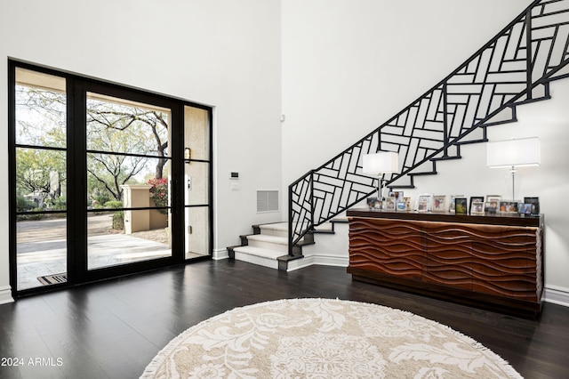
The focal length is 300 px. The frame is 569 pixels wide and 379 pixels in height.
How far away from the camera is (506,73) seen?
3998 millimetres

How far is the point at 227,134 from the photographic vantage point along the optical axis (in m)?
5.35

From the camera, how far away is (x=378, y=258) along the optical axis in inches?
146

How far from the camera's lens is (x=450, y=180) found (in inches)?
145

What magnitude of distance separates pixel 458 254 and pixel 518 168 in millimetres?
1190

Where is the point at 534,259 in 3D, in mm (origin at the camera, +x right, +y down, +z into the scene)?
(2237, 624, 2703)

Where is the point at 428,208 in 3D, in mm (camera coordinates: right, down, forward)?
(1697, 226, 3574)

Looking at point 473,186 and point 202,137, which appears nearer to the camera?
point 473,186

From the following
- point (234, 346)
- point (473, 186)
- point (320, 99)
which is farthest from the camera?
point (320, 99)

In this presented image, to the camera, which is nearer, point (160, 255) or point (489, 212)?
point (489, 212)

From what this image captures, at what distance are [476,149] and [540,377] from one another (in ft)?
7.90

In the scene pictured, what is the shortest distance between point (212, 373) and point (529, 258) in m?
2.83

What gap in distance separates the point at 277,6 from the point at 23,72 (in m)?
4.76

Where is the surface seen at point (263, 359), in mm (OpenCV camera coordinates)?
(-140, 1138, 2021)

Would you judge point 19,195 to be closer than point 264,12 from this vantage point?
Yes

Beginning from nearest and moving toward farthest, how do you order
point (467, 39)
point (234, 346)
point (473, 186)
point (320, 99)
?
point (234, 346), point (473, 186), point (467, 39), point (320, 99)

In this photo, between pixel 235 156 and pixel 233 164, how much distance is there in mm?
153

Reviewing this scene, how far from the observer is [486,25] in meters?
4.23

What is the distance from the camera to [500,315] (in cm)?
281

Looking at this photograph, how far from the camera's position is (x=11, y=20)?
126 inches

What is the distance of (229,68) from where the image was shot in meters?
5.38

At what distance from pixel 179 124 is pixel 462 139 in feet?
14.0

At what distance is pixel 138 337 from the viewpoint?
2.38m
